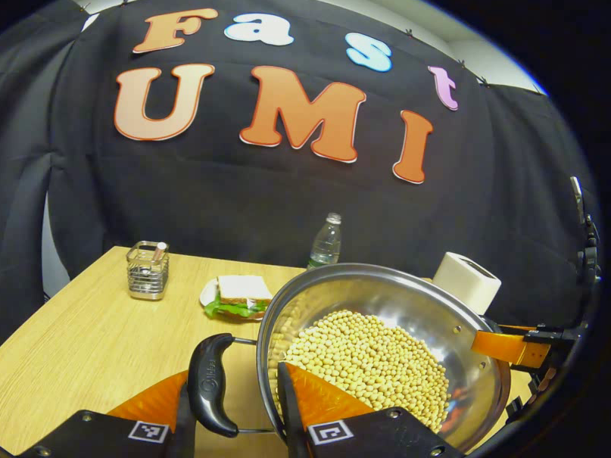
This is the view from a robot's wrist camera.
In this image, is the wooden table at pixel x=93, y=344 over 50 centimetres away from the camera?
No.
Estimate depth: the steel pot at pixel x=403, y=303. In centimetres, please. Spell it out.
Thirty centimetres.
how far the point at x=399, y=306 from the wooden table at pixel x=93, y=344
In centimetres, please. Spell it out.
Forty-five centimetres.
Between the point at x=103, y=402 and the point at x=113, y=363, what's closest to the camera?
The point at x=103, y=402.
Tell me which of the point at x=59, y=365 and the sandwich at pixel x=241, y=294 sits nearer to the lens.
The point at x=59, y=365.
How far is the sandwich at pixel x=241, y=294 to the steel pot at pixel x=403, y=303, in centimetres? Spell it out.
Twenty-nine centimetres.
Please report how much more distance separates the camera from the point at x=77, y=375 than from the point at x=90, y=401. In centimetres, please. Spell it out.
Two centimetres.
